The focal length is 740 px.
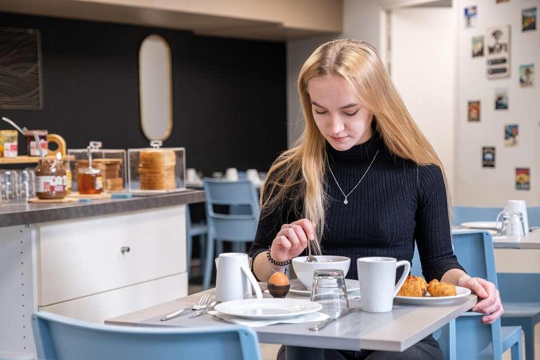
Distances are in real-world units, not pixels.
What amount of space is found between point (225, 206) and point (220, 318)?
18.9 ft

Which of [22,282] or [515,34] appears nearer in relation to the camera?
[22,282]

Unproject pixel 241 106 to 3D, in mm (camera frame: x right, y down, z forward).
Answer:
(-279, -722, 7242)

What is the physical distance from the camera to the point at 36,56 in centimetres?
561

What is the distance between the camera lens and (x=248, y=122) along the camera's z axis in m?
7.32

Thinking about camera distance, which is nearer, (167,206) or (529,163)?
(167,206)

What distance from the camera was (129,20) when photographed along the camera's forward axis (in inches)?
241

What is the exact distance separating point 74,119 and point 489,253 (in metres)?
4.27

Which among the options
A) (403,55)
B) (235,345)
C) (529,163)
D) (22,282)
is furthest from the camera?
(403,55)

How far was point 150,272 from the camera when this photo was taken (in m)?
3.12

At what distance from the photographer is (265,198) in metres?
2.03

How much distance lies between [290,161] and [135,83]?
14.8 feet

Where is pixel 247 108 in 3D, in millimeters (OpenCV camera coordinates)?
(-219, -708, 7312)

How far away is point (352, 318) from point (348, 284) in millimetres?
279

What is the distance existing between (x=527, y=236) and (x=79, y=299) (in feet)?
5.69

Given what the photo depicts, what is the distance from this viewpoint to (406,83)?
261 inches

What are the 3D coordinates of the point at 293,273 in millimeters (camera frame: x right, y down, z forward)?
(87, 351, 2768)

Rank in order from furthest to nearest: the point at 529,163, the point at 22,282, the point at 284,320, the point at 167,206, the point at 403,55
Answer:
the point at 403,55 > the point at 529,163 > the point at 167,206 > the point at 22,282 > the point at 284,320

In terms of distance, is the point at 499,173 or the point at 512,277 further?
the point at 499,173

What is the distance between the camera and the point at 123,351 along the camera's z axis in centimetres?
106

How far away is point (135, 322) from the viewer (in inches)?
53.2

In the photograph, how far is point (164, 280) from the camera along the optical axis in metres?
3.21

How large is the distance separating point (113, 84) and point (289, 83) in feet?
7.10
